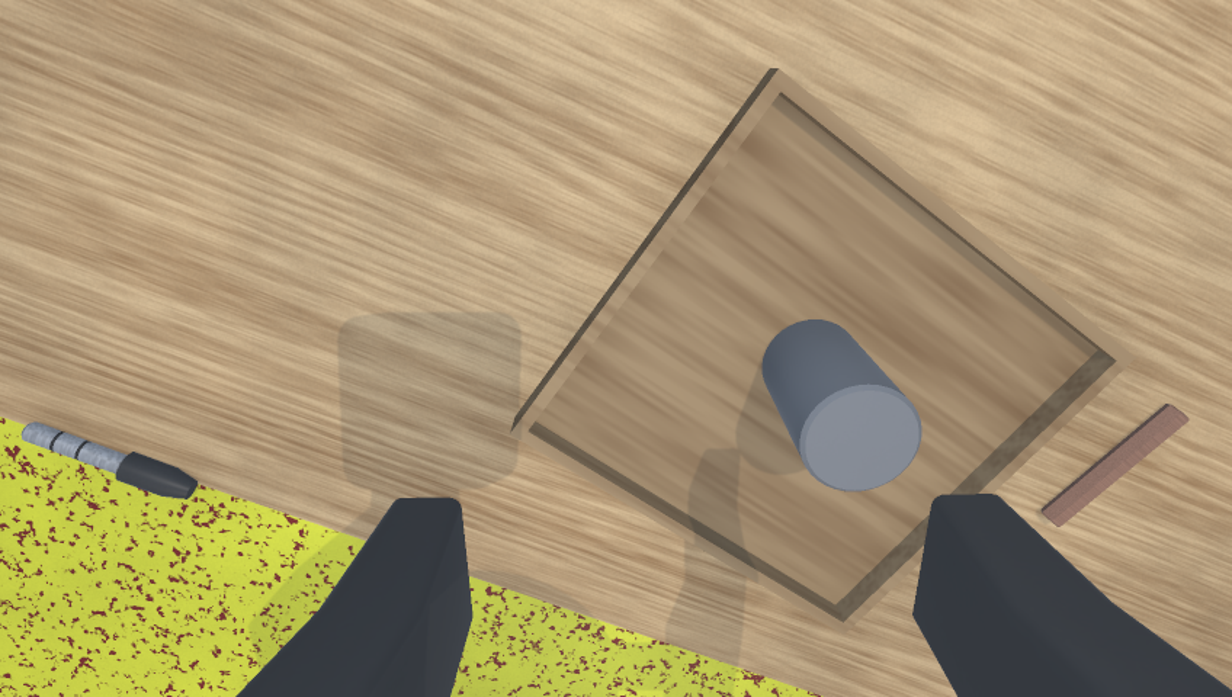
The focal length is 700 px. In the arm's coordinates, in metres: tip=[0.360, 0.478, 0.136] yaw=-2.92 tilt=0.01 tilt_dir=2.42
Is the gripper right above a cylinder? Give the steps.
Cylinder: at (840, 407)
Where the gripper would land: (653, 316)
Gap right in the picture ~ 0.041 m
Gap up in the picture ~ -0.006 m
Picture right, in the arm's axes = (cos(yaw), sin(yaw)) = (cos(-2.92), sin(-2.92)) = (-0.976, -0.220)
Picture up, in the arm's axes = (-sin(yaw), cos(yaw)) = (0.220, -0.976)
Move = gap right * picture right + gap up * picture up = 0.041 * (-0.976, -0.220) + (-0.006) * (0.220, -0.976) = (-0.041, -0.003) m
Target = tip + move = (0.360, 0.478) + (-0.041, -0.003) = (0.319, 0.475) m
Length of the move = sqrt((-0.041)**2 + (-0.003)**2) = 0.041 m
Lined up (within 0.02 m)? 0.041 >= 0.02, so no
